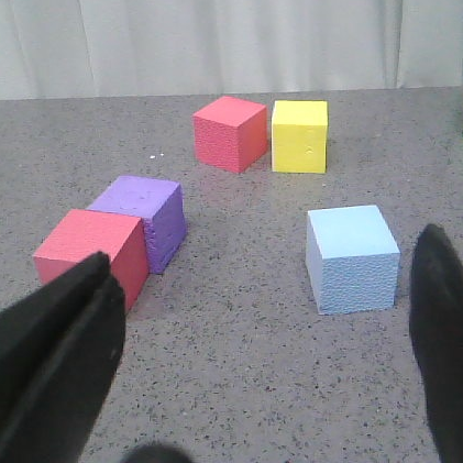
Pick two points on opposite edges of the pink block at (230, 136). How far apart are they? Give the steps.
Actual span: about 8.8 cm
Edge pixels: (229, 97), (231, 170)
Apparent span = sqrt((231 - 229)^2 + (170 - 97)^2) = 73 px
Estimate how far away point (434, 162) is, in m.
0.623
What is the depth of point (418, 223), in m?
0.524
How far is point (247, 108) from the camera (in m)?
0.611
